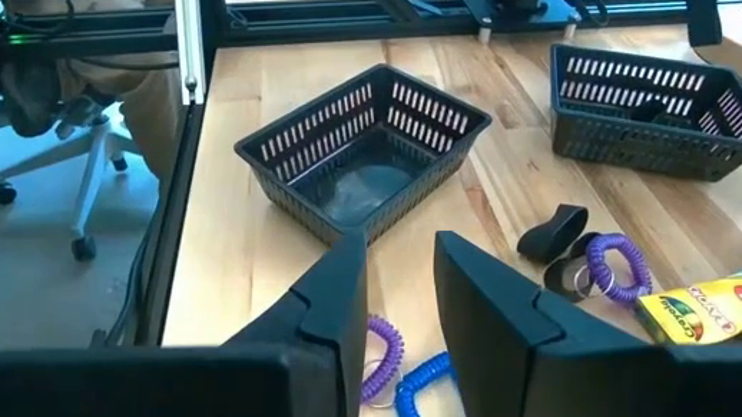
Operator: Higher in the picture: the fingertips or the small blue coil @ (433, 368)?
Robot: The fingertips
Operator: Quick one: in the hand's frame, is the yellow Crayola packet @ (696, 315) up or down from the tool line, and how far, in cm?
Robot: 11.9 down
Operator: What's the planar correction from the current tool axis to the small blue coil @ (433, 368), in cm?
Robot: 2.6 right, then 13.6 down
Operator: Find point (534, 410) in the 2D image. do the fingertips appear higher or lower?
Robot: Higher
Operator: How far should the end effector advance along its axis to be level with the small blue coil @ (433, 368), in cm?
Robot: 10.2
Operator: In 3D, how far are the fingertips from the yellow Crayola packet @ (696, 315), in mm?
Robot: 249
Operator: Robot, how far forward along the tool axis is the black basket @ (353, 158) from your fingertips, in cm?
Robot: 27.0
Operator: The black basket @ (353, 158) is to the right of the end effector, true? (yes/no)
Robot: No
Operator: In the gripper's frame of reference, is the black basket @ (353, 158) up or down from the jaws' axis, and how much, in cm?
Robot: 7.4 down
